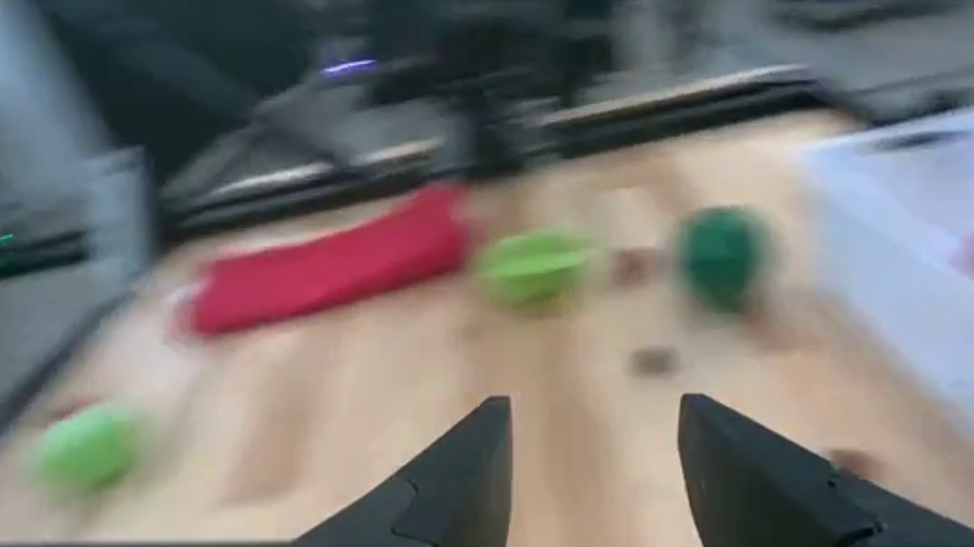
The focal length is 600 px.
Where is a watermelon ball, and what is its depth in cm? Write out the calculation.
Pixel: (723, 237)
Edges: (723, 208), (723, 309)
Size in pixels = 309 - 208 = 101 px
Physical size ≈ 6.2 cm
Depth = focal length · physical size / size in pixels = 600 · 6.2 / 101 = 36.8 cm
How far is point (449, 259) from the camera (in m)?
0.472
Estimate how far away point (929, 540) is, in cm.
5.7
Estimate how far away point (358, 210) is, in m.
0.637
